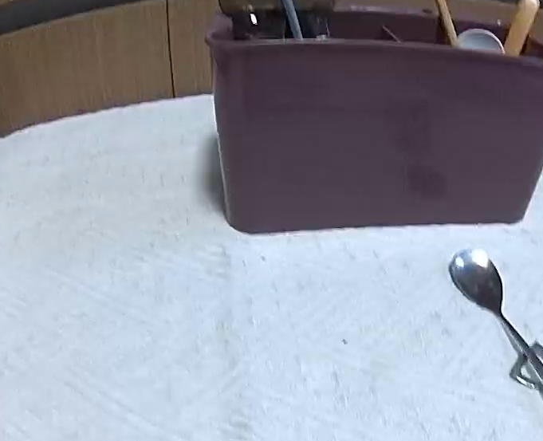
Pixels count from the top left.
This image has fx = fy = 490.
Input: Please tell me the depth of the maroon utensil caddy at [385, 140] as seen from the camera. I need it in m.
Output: 0.234 m.
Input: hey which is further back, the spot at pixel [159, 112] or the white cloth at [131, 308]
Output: The spot at pixel [159, 112].
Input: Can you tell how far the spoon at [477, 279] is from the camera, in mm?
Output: 230 mm.
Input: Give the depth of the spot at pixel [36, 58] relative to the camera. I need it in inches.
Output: 15.7 in.
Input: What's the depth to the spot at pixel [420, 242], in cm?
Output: 25.6 cm.
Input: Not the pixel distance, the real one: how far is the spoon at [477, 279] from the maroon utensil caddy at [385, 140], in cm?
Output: 8.4 cm.
